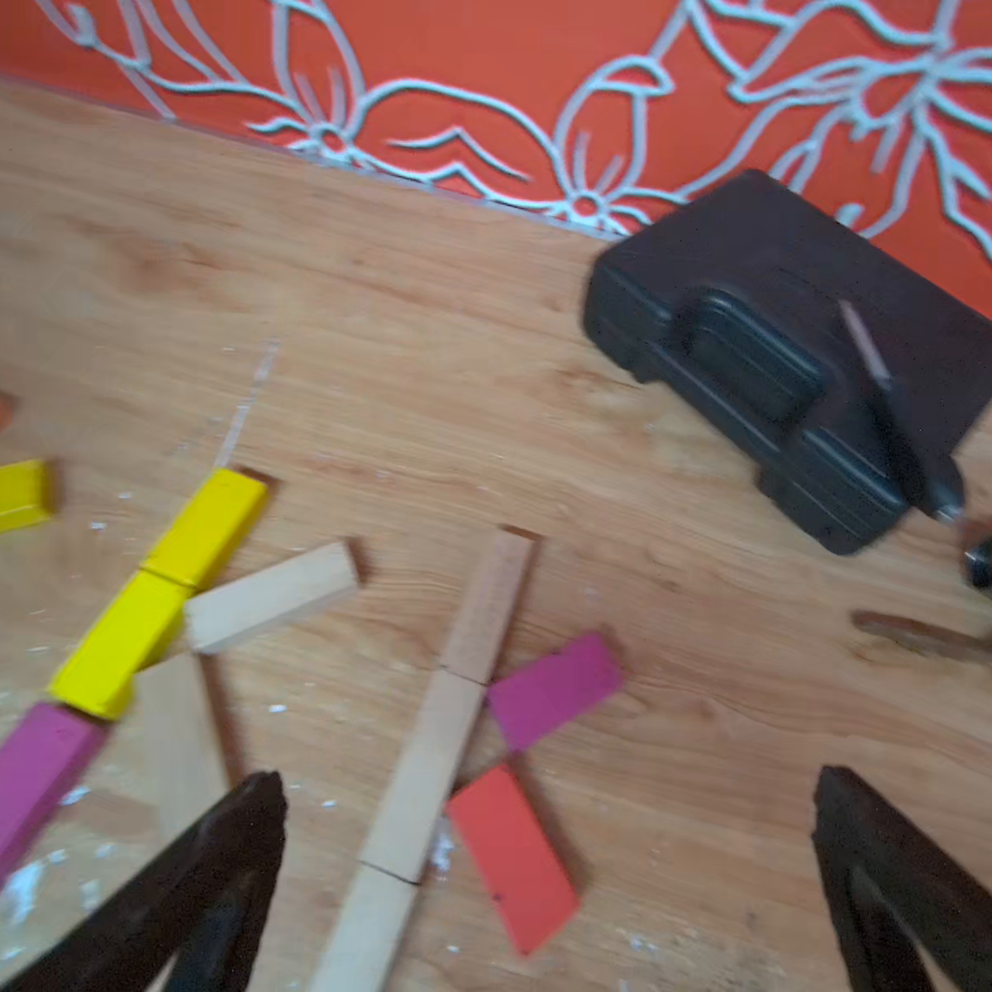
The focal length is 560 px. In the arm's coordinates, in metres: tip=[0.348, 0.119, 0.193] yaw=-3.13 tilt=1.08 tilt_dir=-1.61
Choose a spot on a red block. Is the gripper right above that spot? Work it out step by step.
Red block: pixel (493, 817)
Going straight down, the gripper lands at: (517, 862)
Gap right in the picture ≈ -0.010 m
Gap up in the picture ≈ 0.015 m
Picture right, in the arm's axes = (cos(yaw), sin(yaw)) = (cos(-3.13), sin(-3.13)) = (-1.000, -0.012)
Picture up, in the arm's axes = (-sin(yaw), cos(yaw)) = (0.012, -1.000)
Move = gap right · picture right + gap up · picture up = -0.010 · (-1.000, -0.012) + 0.015 · (0.012, -1.000) = (0.010, -0.015) m
Goal = tip + move = (0.348, 0.119) + (0.010, -0.015) = (0.358, 0.104) m
Distance to move = √(0.010² + (-0.015)²) = 0.018 m
Lined up (within 0.02 m)? 0.018 < 0.02, so yes
